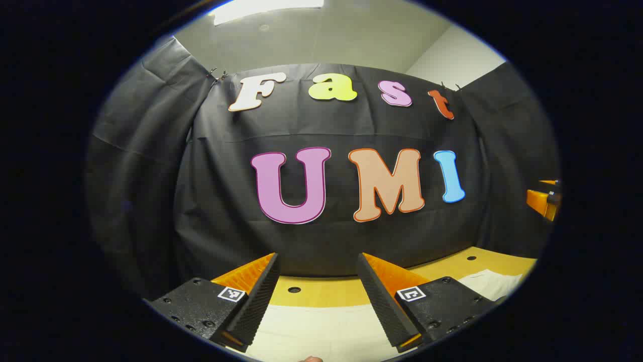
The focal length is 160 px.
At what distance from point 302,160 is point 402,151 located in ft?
1.33

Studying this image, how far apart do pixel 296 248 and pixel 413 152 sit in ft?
2.17

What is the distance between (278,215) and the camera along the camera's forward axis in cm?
57.5

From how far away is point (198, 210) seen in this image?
1.809 ft

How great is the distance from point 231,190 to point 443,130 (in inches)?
41.63

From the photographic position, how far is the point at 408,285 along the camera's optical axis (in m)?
0.08

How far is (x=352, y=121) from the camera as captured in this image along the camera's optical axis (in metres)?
0.60

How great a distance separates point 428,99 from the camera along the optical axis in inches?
24.53

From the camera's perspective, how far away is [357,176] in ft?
1.90

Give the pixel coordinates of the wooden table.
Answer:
(326, 294)

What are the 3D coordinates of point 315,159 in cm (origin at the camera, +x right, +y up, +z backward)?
(-1.9, 10.1, -58.6)

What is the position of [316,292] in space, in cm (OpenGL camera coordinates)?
(-1.8, -48.8, -50.0)

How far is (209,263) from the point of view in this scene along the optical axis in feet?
1.74

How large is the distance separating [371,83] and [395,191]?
59.8 centimetres

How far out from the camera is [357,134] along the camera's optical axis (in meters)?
0.60
